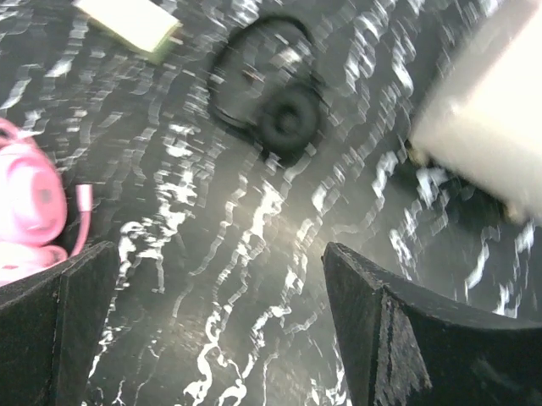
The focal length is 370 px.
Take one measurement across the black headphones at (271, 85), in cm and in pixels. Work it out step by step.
True size ≈ 14.2 cm
Endpoints: (207, 88), (321, 84)
Apparent size = √((321 - 207)² + (88 - 84)²) = 114 px
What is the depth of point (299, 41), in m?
0.47
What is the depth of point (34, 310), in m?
0.09
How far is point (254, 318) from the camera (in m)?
0.42
